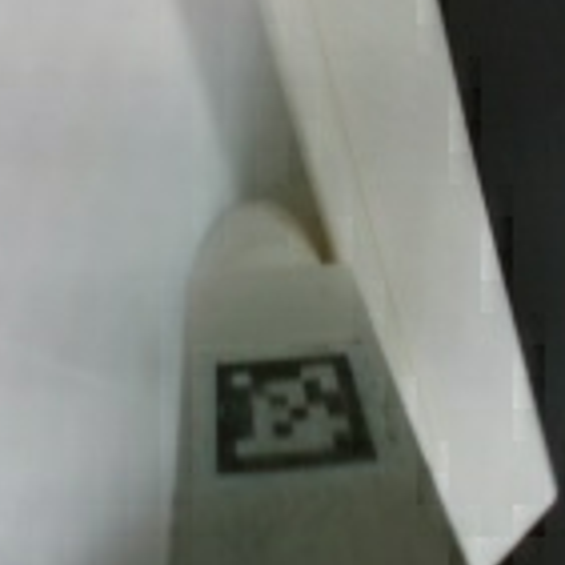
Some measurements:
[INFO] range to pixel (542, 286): 16 cm
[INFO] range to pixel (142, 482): 15 cm
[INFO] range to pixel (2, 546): 14 cm
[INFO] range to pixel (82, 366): 14 cm
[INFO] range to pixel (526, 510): 13 cm
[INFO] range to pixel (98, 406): 14 cm
